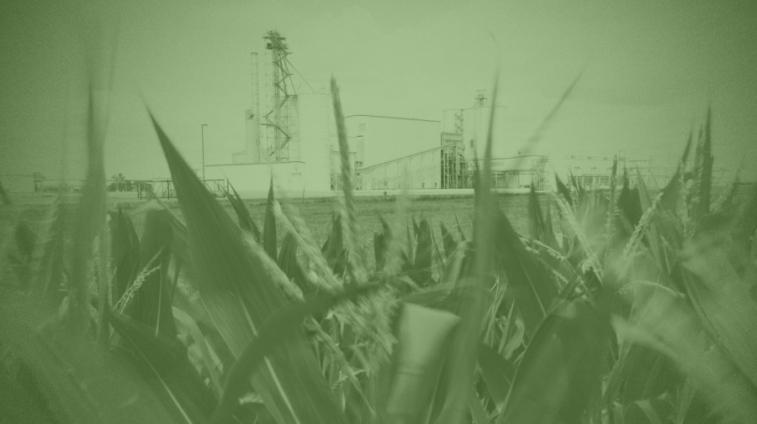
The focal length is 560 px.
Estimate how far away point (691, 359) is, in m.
1.41
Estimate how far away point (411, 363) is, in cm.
97.7
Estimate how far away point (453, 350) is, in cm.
97.8
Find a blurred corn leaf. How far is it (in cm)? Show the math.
Pixel: (87, 223)
Endpoints: (76, 336), (92, 89)
Apparent size = √((92 - 76)² + (336 - 89)²) = 248 px
Physical size ≈ 45.0 cm
Depth = focal length · physical size / apparent size = 560 · 45.0 / 248 = 101.6 cm
